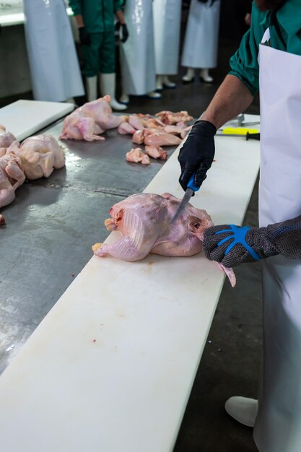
How far away from the viewer does the black rubber glove located at (197,153) sit in centimetres? Reply in plain English. It's 181 cm away.
Give me the depth of the green trousers located at (99,54). In centimetres, please. Reply in plain English. Maybe 488 cm.
In three-dimensional space, how far apart are the black rubber glove located at (197,153) and the raw chicken carcass located at (156,229) in centimetres? Reply in plain English. About 25 cm, straight-line.
How far back from the lens is the spot at pixel (44,298) in centimetres? Reply in plain English. 170 cm or so.
How far apart are the spot at pixel (160,61) and the knife blade located at (185,198) in real space, point to point in centimetres? Reply in plain English. My estimate is 411 cm.
Distance of the raw chicken carcass located at (156,229) from the lens in centimetres? Reply in plain English. Depth: 178 cm.
